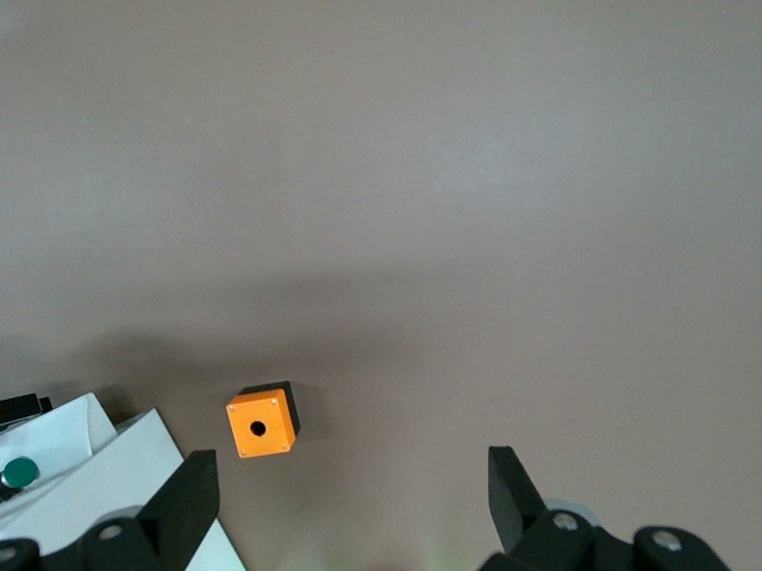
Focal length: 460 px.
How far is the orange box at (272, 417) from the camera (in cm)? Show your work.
True size: about 8.9 cm
Endpoints: (231, 427), (296, 412)
Size in the image = sqrt((296 - 231)^2 + (427 - 412)^2) = 67 px
Depth = focal length * true size / size in the image = 460 * 8.9 / 67 = 61.1 cm
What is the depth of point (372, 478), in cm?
69.0
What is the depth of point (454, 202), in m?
0.609
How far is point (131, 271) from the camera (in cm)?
65.6
